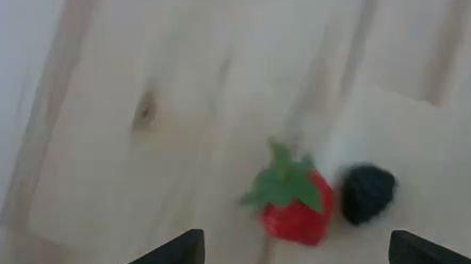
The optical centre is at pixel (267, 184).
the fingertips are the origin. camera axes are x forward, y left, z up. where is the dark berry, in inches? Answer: (1.4, -1.3, 0.6)
